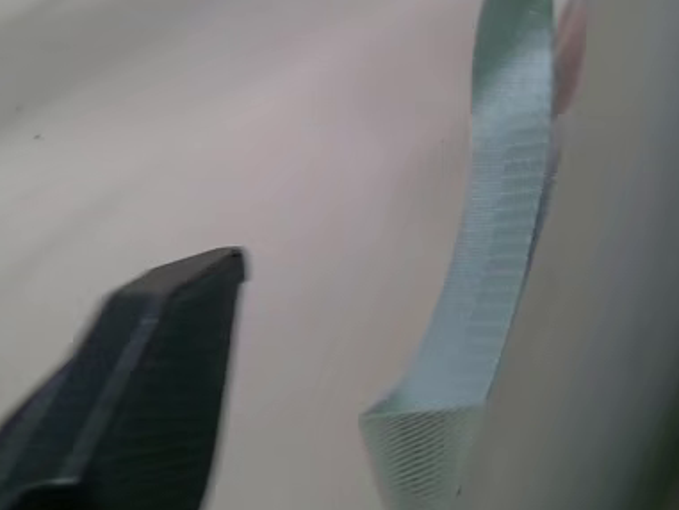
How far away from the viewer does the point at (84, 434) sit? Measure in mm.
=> I'd say 63 millimeters.
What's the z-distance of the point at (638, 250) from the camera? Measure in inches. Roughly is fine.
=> Its depth is about 3 inches.
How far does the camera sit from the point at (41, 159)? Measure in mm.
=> Maybe 258 millimeters.
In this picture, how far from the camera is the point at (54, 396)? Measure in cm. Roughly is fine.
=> The camera is 7 centimeters from the point at (54, 396).
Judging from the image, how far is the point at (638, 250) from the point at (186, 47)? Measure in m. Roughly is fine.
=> Roughly 0.23 meters in a straight line.
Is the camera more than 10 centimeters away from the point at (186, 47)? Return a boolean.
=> True
